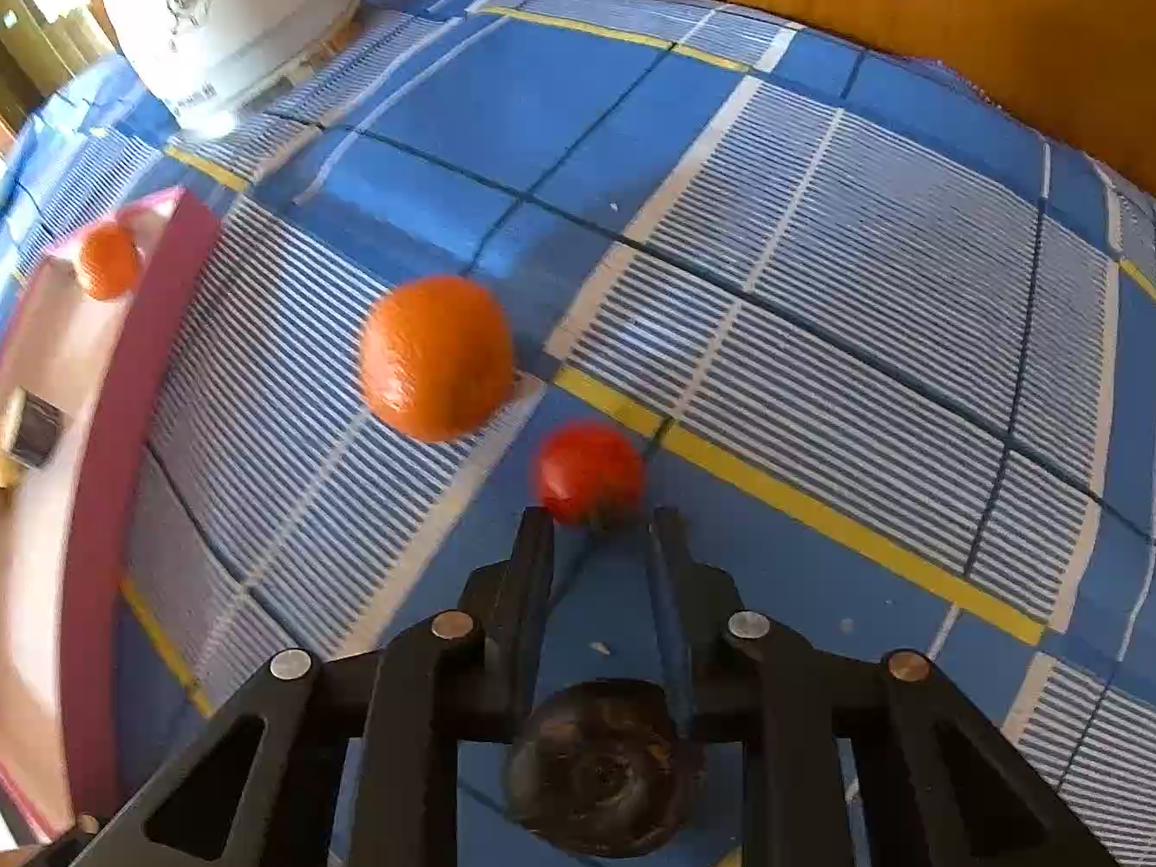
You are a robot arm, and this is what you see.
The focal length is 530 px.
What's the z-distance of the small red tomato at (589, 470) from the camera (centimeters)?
11 centimeters
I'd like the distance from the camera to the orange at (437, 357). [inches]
5 inches
